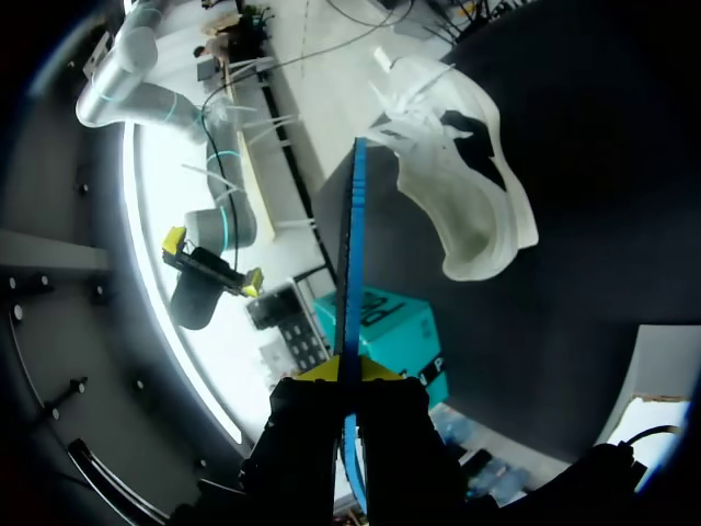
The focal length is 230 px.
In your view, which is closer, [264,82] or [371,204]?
[371,204]

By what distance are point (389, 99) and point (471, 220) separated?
0.17 meters

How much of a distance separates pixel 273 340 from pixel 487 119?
9.955ft

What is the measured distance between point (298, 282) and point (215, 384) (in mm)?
1986

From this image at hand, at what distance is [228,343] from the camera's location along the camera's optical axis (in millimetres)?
2703

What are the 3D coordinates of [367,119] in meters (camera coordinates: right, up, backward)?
(0.119, 1.109, -1.468)

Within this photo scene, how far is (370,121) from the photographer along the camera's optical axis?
145.3 centimetres

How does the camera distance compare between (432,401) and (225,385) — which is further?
(225,385)

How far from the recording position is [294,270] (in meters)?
3.07

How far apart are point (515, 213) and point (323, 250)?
3159 millimetres

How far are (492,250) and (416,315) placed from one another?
27.1cm

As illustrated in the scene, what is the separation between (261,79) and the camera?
9.003 feet

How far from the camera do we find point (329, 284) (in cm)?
330.9

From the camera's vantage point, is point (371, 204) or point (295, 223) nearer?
point (371, 204)

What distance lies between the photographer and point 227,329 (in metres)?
2.70

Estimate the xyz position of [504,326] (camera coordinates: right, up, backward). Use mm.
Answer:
(237, -89, -295)

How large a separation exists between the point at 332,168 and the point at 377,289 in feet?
6.51

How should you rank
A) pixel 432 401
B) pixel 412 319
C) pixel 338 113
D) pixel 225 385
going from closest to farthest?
pixel 412 319 → pixel 432 401 → pixel 338 113 → pixel 225 385

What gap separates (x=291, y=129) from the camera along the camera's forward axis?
9.099ft

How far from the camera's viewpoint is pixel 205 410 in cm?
210.9

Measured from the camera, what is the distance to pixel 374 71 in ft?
3.76

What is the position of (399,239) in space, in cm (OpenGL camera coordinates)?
(9.8, 6.0, -46.5)

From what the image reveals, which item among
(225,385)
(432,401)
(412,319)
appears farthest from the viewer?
(225,385)
